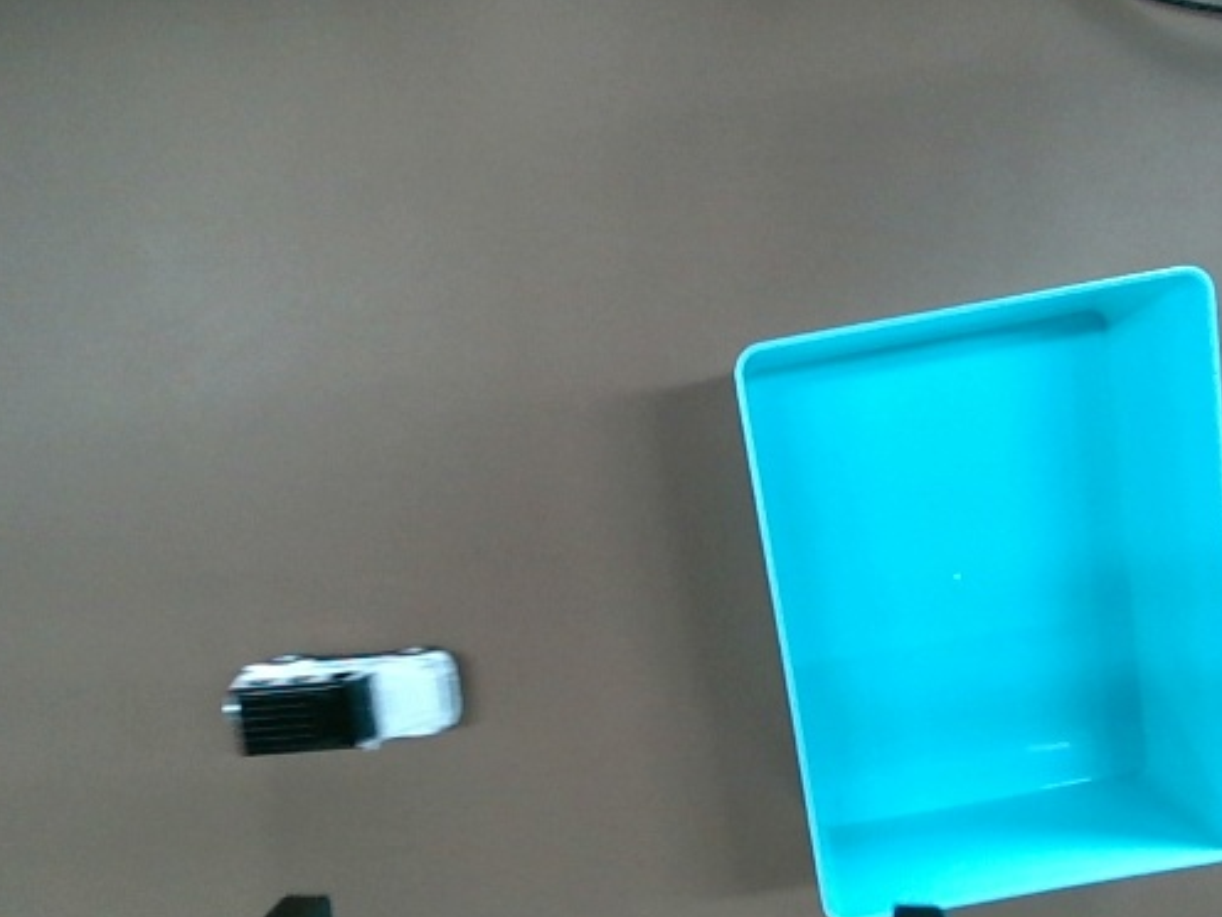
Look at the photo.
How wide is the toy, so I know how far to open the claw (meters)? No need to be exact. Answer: 0.06 m
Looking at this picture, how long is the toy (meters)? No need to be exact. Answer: 0.14 m
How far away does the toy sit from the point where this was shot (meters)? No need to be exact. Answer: 0.56 m
